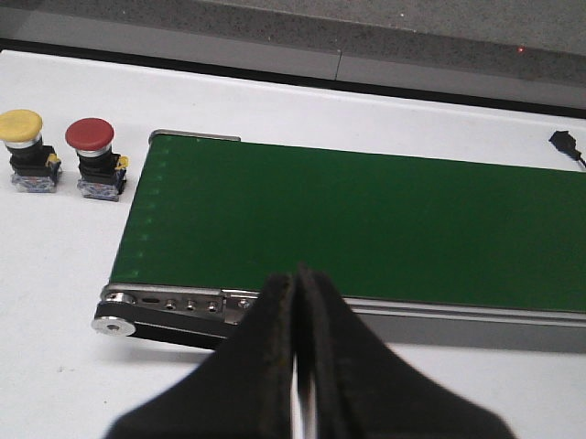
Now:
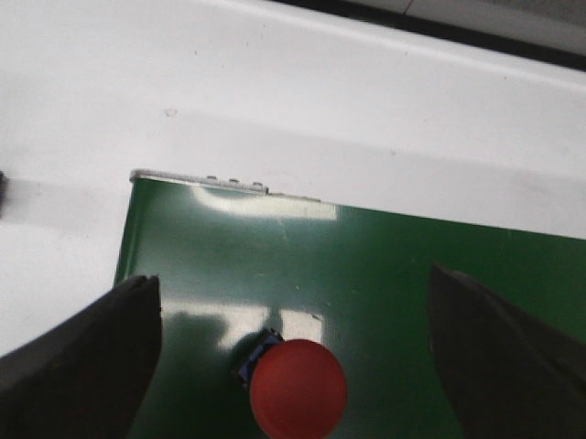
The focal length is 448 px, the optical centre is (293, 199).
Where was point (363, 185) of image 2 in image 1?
hidden
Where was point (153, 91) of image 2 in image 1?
[164, 125]
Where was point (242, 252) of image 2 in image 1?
[223, 173]
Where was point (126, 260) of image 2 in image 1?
[145, 177]
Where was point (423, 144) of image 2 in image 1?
[358, 148]
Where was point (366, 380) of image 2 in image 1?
[315, 241]
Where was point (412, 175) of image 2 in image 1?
hidden
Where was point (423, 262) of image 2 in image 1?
[351, 177]
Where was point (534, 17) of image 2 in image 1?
[419, 66]
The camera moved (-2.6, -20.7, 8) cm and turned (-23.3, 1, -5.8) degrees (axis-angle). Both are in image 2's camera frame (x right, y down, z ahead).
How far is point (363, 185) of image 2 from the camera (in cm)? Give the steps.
In image 1: hidden, so can't triangulate
Depth by eye ≈ 35.6 cm
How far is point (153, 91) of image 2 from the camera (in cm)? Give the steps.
In image 1: (164, 125)
Lens distortion: small
Without the rotation = (164, 125) rotated by (23.3, -1, 5.8) degrees = (151, -106)
Shift in y = -106 - 91 = -197 px
Pixels from centre = -106 - 199 = -305 px
Depth = (focal length * move down - pixels from centre * move ahead) / shift = (448 * (-20.7) - (-305) * 8) / (-197) = (-9273.6 - (-2440)) / (-197) = -6833.6 / (-197) = 34.7 cm
